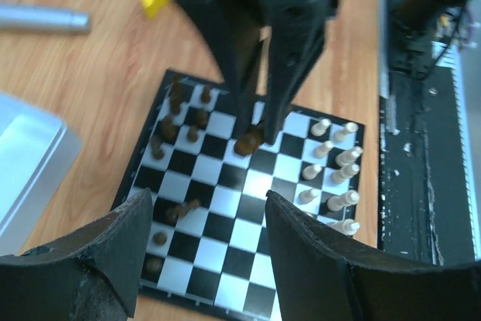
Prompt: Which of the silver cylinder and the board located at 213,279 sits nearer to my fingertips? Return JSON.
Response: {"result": "board"}

